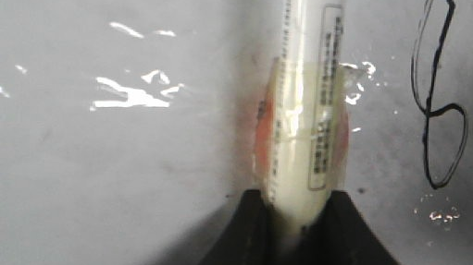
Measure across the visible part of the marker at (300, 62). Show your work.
Actual size ≈ 1.3 cm
Opposite edges: (278, 60), (338, 66)
Size in the image = sqrt((338 - 278)^2 + (66 - 60)^2) = 60 px
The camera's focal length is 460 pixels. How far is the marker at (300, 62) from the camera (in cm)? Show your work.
Distance from the camera = focal length * actual size / size in the image = 460 * 1.3 / 60 = 10.0 cm
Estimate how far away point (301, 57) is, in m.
0.10
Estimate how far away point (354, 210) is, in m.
0.10
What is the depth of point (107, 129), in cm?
10.2
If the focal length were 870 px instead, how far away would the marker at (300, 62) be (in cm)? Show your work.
Distance from the camera = focal length * actual size / size in the image = 870 * 1.3 / 60 = 18.9 cm
